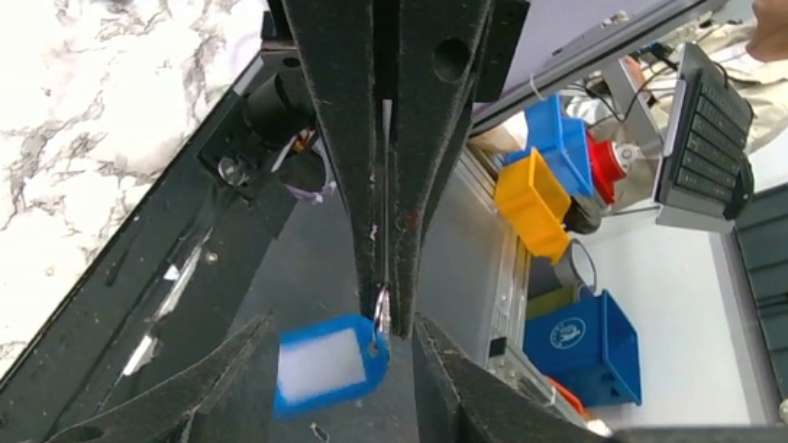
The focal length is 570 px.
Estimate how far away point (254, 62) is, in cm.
65.3
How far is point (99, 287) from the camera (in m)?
0.44
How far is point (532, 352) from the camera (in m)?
2.37
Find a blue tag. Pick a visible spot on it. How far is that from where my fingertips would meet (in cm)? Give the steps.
Where the fingertips would meet: at (344, 329), depth ≈ 14.9 cm
Blue tag: at (333, 359), depth ≈ 15.0 cm
Ahead = object depth - fingertip depth = 15.0 - 14.9 = 0.1 cm
Right of the fingertips ≈ -0.3 cm
Down from the fingertips ≈ 0.8 cm
Straight-line distance = sqrt(ahead^2 + right^2 + down^2) = sqrt(0.1^2 + (-0.3)^2 + 0.8^2) = 0.9 cm
